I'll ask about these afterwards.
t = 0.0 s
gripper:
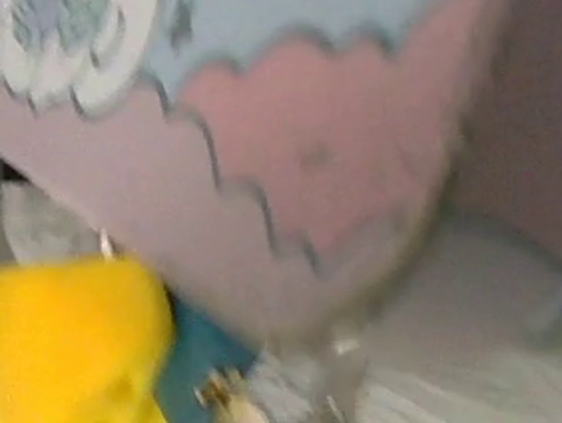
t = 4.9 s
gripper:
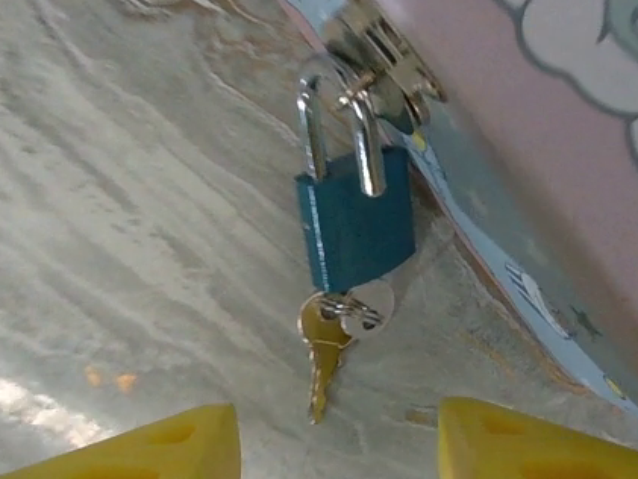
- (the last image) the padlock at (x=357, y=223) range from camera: 0.12 m
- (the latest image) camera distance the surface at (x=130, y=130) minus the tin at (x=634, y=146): 0.08 m
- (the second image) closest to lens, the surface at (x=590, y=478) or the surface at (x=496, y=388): The surface at (x=590, y=478)
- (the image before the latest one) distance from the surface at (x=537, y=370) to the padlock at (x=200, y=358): 0.08 m
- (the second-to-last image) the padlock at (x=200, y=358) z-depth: 0.12 m
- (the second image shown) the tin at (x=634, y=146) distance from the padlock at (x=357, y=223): 0.07 m
